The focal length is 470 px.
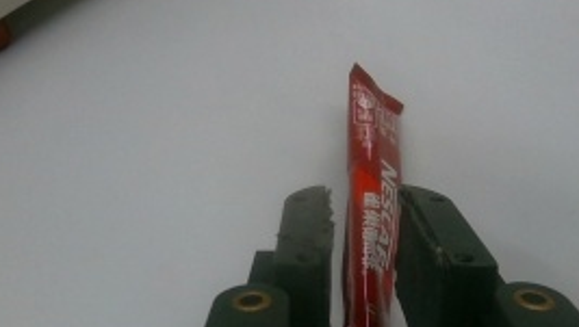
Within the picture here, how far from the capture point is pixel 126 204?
0.530 feet

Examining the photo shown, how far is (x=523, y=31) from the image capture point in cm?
19.5

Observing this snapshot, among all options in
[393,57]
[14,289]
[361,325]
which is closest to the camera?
[361,325]

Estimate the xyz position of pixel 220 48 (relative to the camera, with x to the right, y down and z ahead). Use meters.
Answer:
(-0.029, -0.049, 0.206)

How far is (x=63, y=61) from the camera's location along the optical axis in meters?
0.211

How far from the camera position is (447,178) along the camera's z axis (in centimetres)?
15.5

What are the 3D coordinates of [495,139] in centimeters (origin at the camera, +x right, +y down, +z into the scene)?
(7.3, -0.8, 16.3)

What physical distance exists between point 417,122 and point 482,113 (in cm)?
2.4

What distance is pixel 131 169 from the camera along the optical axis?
17.1cm

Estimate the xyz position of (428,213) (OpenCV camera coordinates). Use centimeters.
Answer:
(2.7, 1.0, 8.9)

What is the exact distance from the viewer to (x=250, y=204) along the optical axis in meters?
0.156

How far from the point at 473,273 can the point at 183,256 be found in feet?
0.325

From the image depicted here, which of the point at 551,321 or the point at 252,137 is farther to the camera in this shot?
the point at 252,137

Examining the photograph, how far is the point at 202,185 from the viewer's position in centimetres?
16.3

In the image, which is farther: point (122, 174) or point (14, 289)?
point (122, 174)

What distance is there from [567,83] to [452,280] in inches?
5.52

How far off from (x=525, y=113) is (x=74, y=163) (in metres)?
0.165

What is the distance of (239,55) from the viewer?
0.664 feet

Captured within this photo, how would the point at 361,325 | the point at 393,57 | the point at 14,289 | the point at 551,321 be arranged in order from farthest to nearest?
the point at 393,57, the point at 14,289, the point at 361,325, the point at 551,321

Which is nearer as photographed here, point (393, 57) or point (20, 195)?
point (20, 195)

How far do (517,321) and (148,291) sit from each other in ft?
0.359

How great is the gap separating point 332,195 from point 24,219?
0.104 meters

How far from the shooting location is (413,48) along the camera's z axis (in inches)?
7.67
